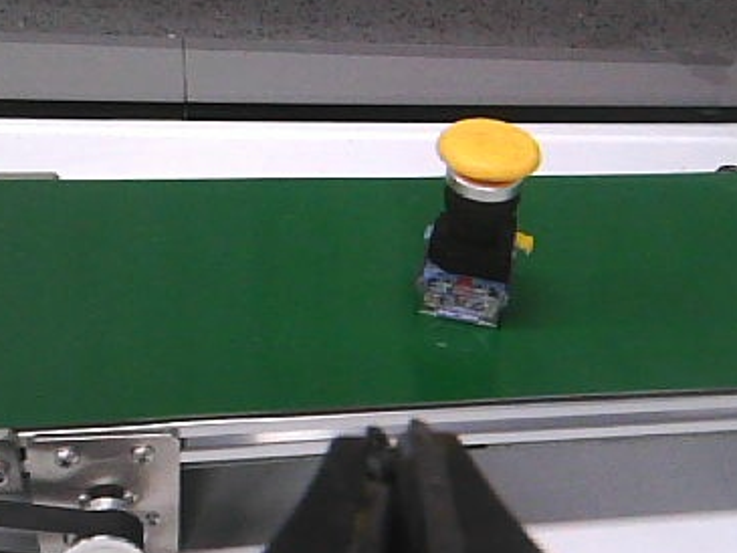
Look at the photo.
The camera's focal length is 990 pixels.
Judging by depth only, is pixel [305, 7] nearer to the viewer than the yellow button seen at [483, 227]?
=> No
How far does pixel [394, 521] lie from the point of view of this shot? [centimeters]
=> 10.6
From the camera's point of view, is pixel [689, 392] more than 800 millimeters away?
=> No
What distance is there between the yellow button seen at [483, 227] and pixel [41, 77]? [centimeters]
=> 35.8
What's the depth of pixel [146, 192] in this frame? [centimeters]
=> 44.5
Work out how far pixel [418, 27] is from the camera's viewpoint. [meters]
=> 0.612
